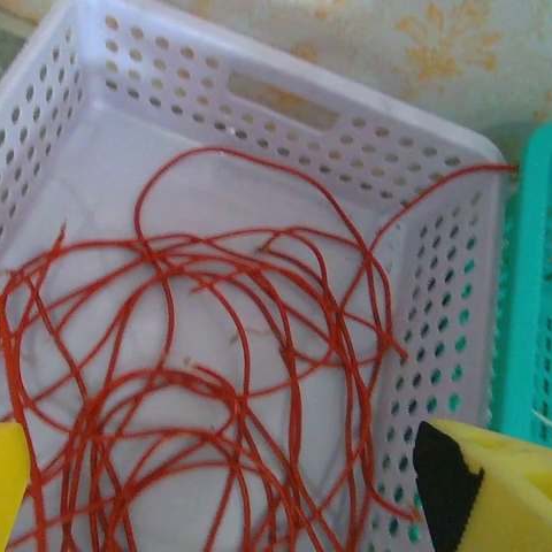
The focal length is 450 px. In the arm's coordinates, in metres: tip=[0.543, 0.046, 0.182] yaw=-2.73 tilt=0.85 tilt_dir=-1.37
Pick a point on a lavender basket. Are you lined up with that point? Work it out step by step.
Lavender basket: at (308, 109)
Where the gripper would land if lowered vertically: (150, 451)
Error right in the picture ≈ 0.078 m
Error up in the picture ≈ 0.183 m
Picture right, in the arm's axes = (cos(yaw), sin(yaw)) = (cos(-2.73), sin(-2.73)) = (-0.916, -0.400)
Picture up, in the arm's axes = (-sin(yaw), cos(yaw)) = (0.400, -0.916)
Move = error right × picture right + error up × picture up = 0.078 × (-0.916, -0.400) + 0.183 × (0.400, -0.916) = (0.002, -0.199) m
New position = tip + move = (0.543, 0.046) + (0.002, -0.199) = (0.545, -0.153) m
Distance to move = √(0.002² + (-0.199)²) = 0.199 m
Lined up (within 0.02 m)? 0.199 ≥ 0.02, so no
